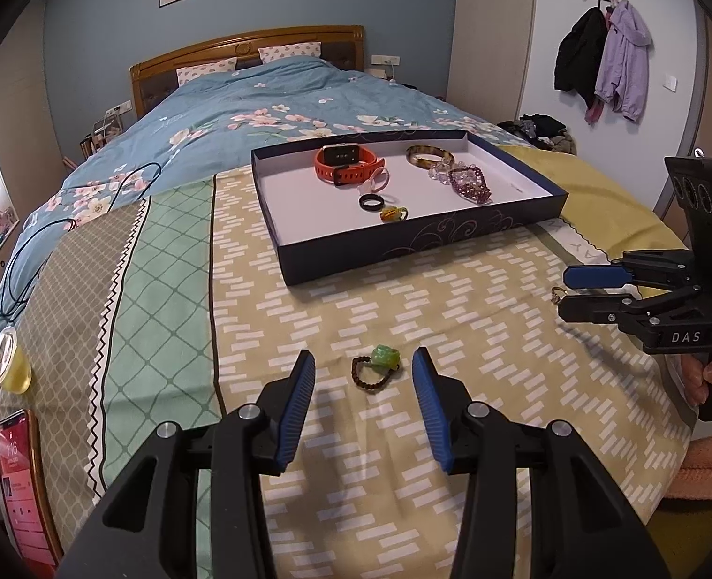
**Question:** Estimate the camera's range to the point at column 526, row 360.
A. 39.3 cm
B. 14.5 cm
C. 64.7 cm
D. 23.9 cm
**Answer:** B

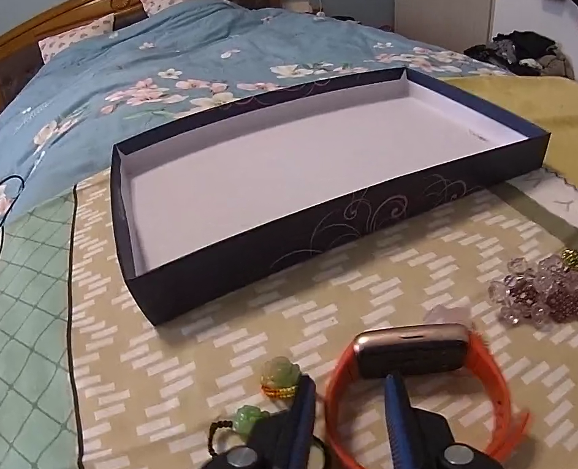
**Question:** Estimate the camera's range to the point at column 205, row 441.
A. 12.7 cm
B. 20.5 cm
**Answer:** A

